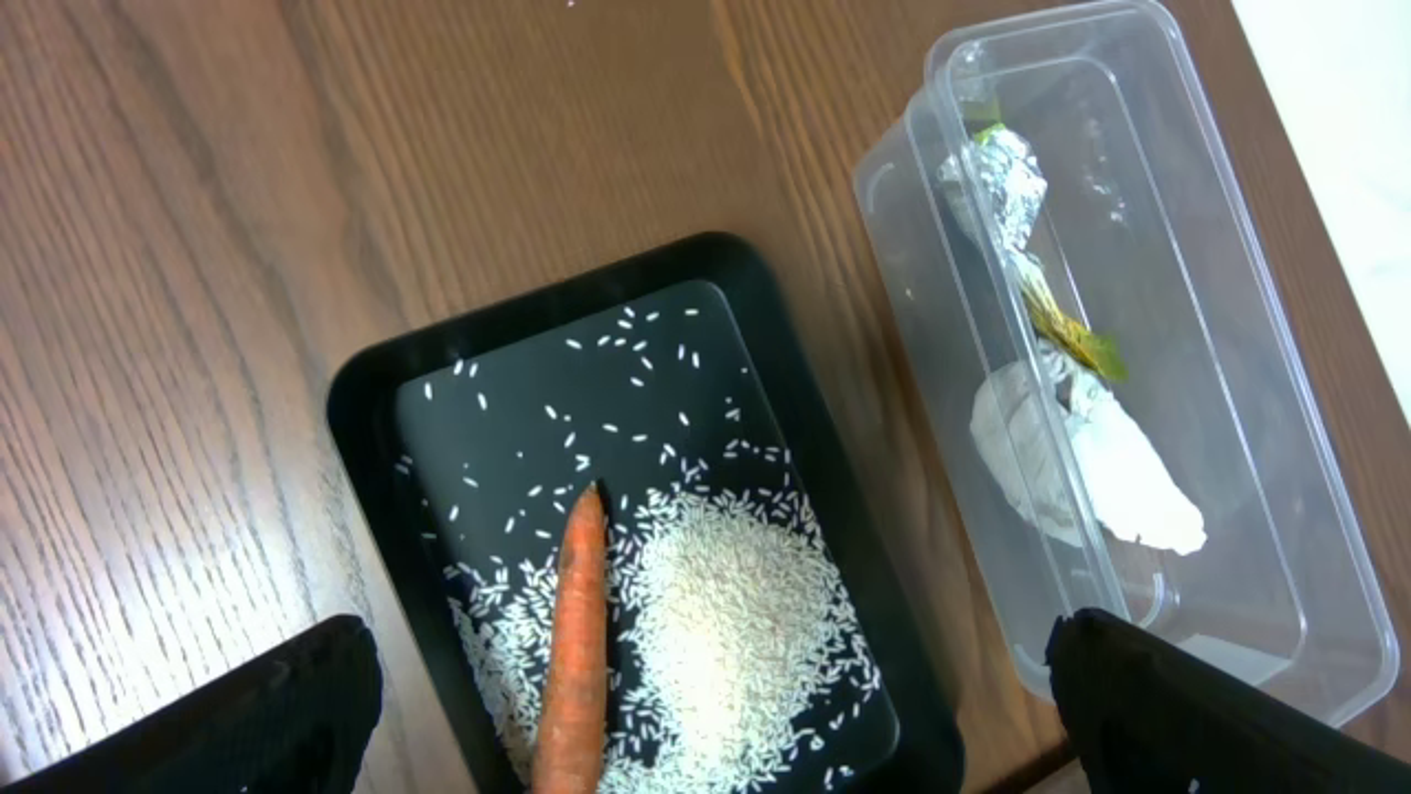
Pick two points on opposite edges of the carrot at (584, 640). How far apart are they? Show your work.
Real size ≈ 2.2 cm
Edge pixels: (552, 636), (604, 643)
Size in pixels = sqrt((604 - 552)^2 + (643 - 636)^2) = 52 px
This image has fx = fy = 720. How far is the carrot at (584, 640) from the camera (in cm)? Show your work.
Depth = focal length * real size / size in pixels = 720 * 2.2 / 52 = 30.5 cm
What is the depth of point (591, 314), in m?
0.324
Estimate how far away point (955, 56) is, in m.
0.286
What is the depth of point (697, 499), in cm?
32.7
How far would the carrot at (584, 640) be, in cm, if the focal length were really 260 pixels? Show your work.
Depth = focal length * real size / size in pixels = 260 * 2.2 / 52 = 11.0 cm
